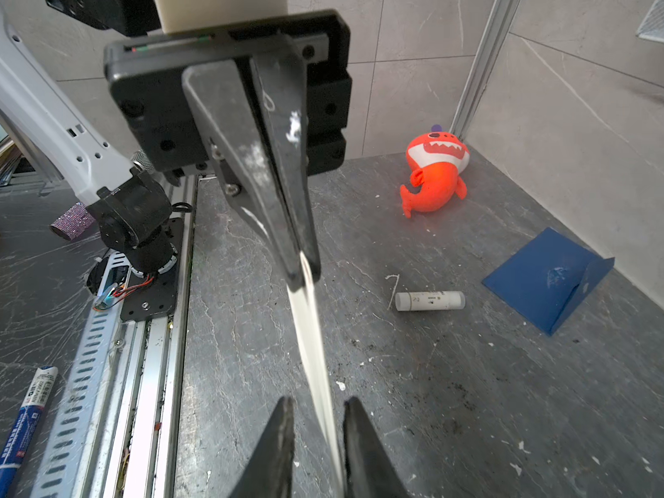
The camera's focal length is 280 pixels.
Q1. How far sideways must you move the gripper to be aligned with the white glue stick? Tell me briefly.
A1. 163 mm right, roughly.

Q2. What forward distance along the gripper's pointing direction separates the fingertips from the white glue stick? Tell me briefly.
A2. Roughly 266 mm ahead of the tips.

